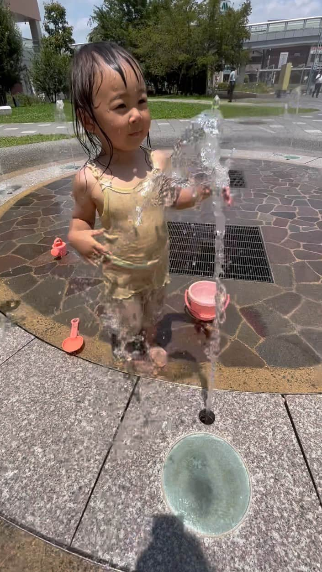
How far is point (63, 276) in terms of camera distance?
11.1 ft

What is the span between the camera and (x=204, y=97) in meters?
28.4

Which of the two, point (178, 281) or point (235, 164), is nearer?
point (178, 281)

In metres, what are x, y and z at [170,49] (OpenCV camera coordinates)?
(0.85, -22.18, 29.08)

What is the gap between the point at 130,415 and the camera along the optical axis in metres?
1.89

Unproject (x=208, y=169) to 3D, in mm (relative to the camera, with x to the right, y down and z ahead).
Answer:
(322, -783, 2088)

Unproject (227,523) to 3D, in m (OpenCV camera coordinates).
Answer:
(0.30, 1.08, 1.42)

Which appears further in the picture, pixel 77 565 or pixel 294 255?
pixel 294 255

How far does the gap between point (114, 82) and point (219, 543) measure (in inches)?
79.2

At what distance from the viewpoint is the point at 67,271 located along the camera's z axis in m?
3.47

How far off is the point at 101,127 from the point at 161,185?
417 millimetres

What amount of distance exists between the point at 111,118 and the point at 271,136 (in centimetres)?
1074

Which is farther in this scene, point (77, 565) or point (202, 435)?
point (202, 435)

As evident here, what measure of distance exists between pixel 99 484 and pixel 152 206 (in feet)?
4.72

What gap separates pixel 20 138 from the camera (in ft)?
34.8

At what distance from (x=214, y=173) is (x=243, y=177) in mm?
4959

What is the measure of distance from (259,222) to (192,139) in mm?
2746

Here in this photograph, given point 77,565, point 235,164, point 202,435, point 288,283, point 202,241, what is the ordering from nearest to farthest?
point 77,565 < point 202,435 < point 288,283 < point 202,241 < point 235,164

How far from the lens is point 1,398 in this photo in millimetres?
2029

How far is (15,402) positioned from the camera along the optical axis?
2.00 meters

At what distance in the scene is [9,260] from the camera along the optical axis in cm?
372

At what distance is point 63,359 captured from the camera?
230cm

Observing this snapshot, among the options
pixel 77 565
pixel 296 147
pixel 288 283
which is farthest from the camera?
pixel 296 147
